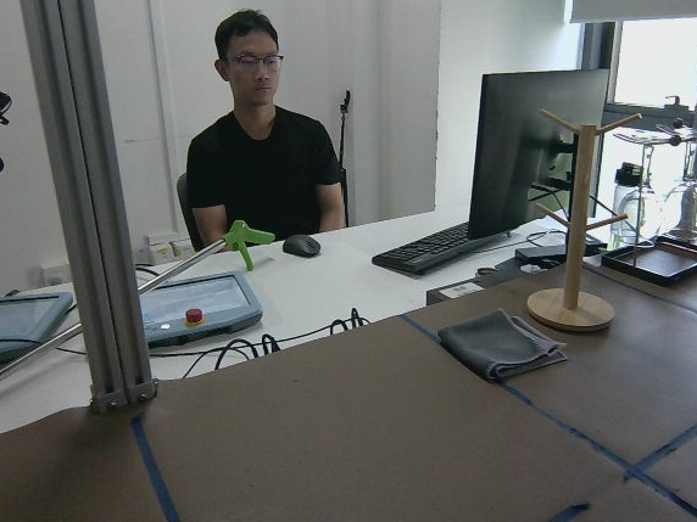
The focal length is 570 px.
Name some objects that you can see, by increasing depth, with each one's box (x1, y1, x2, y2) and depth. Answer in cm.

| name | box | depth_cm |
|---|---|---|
| gray cloth | [437, 309, 567, 381] | 75.7 |
| black computer monitor | [469, 69, 609, 238] | 115.0 |
| green plastic clamp | [223, 220, 275, 271] | 128.6 |
| black keyboard | [372, 223, 496, 274] | 138.6 |
| black computer mouse | [283, 235, 320, 258] | 142.9 |

